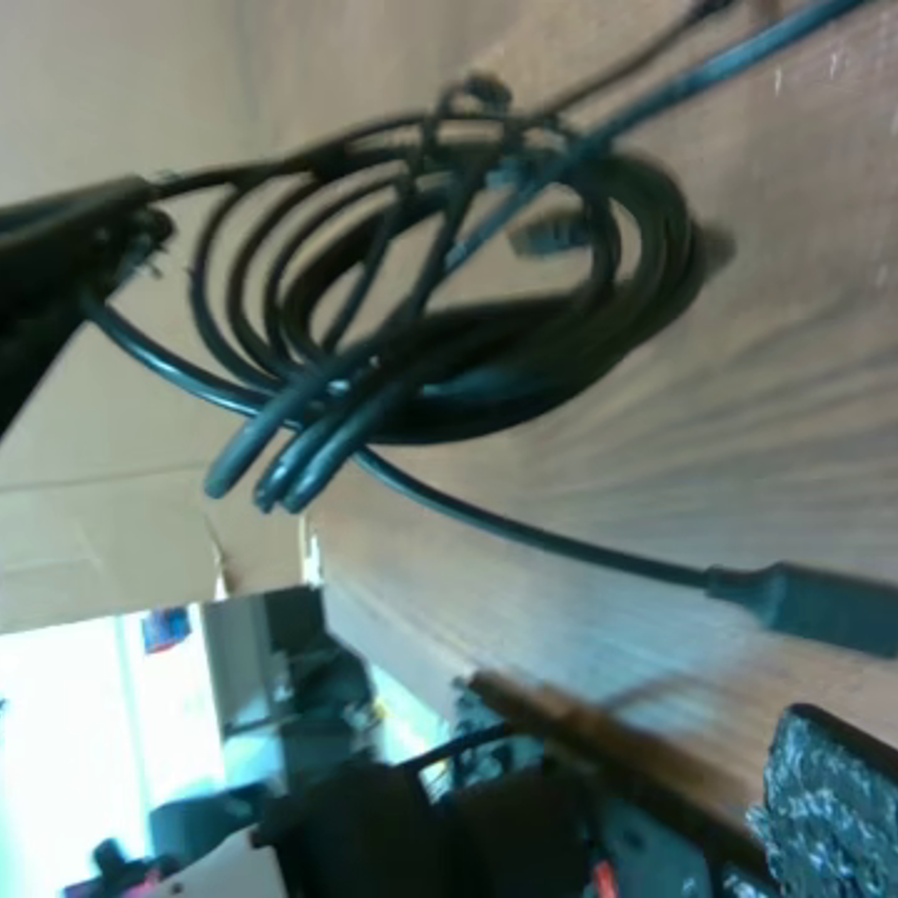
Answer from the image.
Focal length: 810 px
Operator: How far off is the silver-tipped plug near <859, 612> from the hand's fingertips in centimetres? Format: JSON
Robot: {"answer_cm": 22.4}
